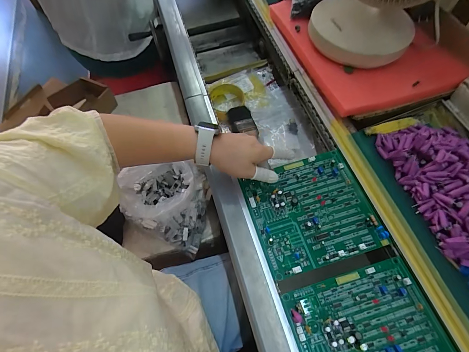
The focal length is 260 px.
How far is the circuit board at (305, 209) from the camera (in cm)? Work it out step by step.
Endpoints: (256, 233), (366, 195)
Actual span ≈ 18.7 cm
Span in pixels = √((366 - 256)² + (233 - 195)²) = 116 px
Distance = focal length · actual span / span in pixels = 260 · 18.7 / 116 = 41.9 cm
